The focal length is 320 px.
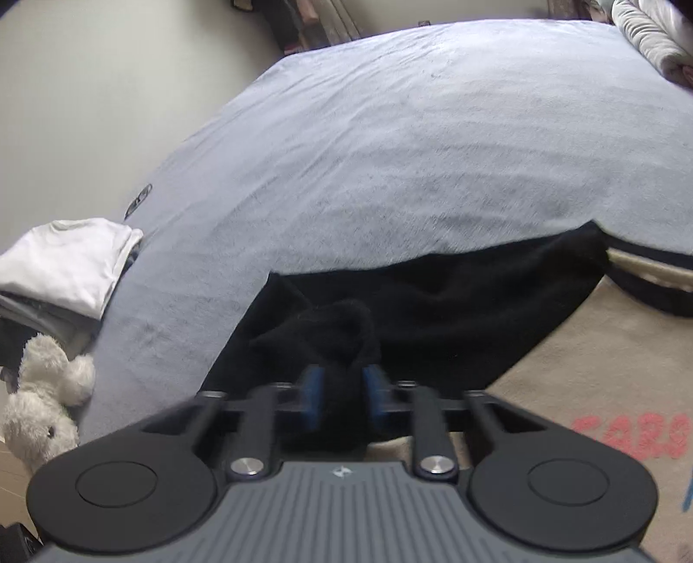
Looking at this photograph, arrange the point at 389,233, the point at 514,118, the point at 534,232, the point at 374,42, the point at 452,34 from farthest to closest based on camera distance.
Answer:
the point at 374,42, the point at 452,34, the point at 514,118, the point at 389,233, the point at 534,232

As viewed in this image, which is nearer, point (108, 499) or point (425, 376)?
point (108, 499)

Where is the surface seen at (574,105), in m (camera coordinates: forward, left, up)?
(0.296, -0.317, 0.257)

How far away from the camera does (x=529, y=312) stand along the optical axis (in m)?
0.17

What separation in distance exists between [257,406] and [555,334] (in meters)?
0.17

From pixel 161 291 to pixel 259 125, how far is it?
49.3 cm

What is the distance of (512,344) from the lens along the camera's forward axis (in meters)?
0.17

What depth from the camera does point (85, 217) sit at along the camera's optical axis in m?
1.14

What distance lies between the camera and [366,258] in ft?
0.88

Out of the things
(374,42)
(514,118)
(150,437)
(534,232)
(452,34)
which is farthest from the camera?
(374,42)

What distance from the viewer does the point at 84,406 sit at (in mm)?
311

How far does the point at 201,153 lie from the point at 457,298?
806 millimetres

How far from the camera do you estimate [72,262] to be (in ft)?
1.35

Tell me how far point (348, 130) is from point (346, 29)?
200.7 centimetres

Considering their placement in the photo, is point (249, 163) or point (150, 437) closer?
point (150, 437)

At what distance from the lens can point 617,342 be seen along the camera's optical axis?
140 millimetres

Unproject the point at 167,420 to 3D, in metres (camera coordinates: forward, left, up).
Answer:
(0.071, 0.045, -0.033)

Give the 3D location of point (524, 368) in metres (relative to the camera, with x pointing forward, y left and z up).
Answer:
(0.162, -0.106, -0.044)

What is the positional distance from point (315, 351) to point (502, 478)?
14.4cm

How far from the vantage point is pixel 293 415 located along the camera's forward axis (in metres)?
0.09

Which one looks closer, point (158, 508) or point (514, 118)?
point (158, 508)

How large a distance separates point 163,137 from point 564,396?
6.237 feet

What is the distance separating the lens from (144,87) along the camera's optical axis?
1214 millimetres
